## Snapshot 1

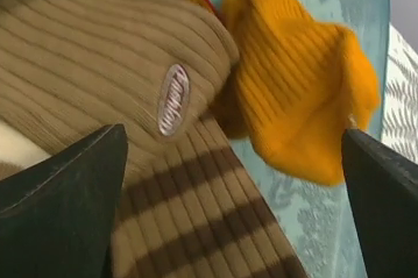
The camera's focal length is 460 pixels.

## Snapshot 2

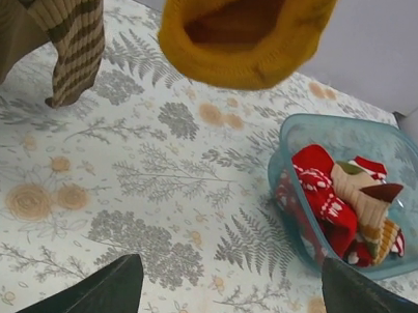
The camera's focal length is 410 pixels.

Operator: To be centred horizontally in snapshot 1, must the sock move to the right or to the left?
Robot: Left
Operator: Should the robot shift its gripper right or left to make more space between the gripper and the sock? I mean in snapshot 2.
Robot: Right
